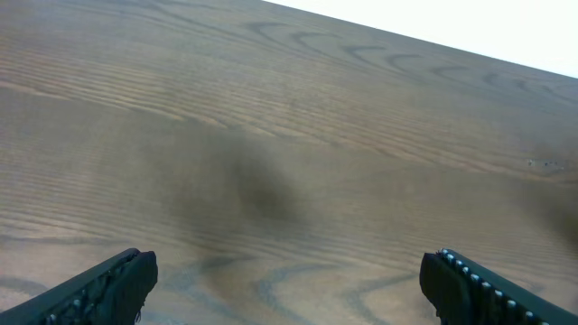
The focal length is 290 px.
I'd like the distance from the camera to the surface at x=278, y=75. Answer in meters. 0.513 meters
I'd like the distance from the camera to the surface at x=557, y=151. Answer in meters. 0.575 meters
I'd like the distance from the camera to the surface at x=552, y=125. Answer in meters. 0.614 meters
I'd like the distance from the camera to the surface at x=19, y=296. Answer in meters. 0.284 meters
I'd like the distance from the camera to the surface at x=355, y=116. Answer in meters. 0.503 meters
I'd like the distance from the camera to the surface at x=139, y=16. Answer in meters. 0.515 meters
